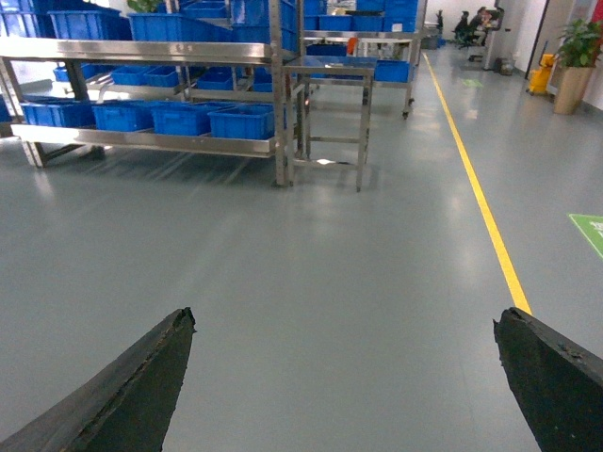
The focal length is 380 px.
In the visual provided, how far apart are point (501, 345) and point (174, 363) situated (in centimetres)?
8.2

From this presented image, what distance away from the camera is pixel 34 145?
2793mm

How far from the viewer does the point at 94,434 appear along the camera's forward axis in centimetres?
6.2

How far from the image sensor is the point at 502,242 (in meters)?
2.00

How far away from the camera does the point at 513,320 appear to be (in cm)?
9.4

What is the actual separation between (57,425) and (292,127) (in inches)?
97.46

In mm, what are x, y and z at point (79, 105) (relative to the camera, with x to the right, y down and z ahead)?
(-1566, -886, 2602)

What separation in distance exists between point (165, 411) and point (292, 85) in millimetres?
2407

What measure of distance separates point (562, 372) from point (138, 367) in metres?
0.09

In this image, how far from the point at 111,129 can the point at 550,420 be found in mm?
2950

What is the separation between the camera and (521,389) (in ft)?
0.29

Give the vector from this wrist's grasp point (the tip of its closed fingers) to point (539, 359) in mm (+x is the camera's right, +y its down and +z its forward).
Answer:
(42, 5, -18)

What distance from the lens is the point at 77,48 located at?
2.23 metres

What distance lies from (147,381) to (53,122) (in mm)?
3106

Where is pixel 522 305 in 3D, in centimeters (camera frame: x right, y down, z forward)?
(90.2, 30.0, 157.8)

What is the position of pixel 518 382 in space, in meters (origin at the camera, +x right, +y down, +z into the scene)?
(0.051, 0.036, 0.090)

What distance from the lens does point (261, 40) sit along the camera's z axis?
249.2 cm

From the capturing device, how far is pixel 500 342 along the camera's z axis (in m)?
0.10

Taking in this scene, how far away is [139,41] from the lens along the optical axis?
7.084 feet
